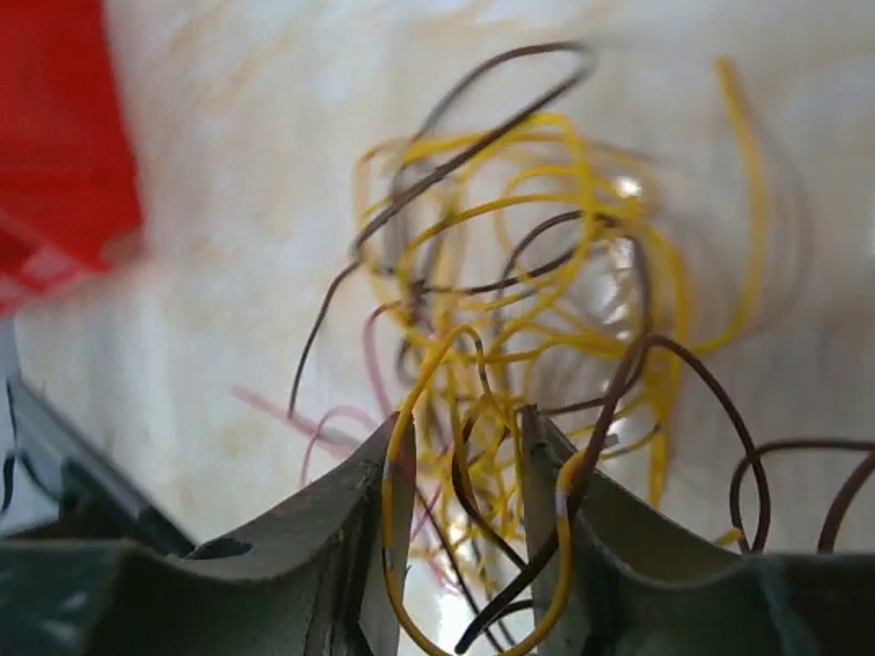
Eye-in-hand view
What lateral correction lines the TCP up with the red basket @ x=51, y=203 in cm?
left: 20.7 cm

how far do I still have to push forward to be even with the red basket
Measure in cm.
approximately 16.9 cm

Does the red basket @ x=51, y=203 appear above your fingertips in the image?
yes

